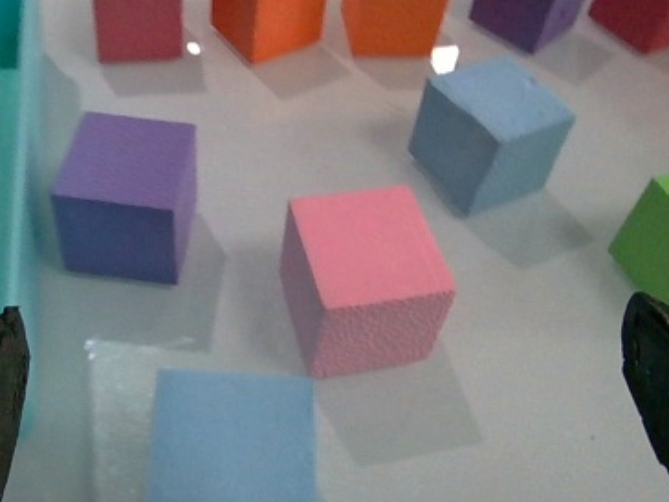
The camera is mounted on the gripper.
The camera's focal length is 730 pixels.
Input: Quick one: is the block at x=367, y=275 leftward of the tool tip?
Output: no
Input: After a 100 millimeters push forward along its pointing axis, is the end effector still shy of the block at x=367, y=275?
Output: yes
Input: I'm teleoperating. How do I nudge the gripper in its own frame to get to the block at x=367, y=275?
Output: 46 millimeters right, 132 millimeters down, 163 millimeters forward
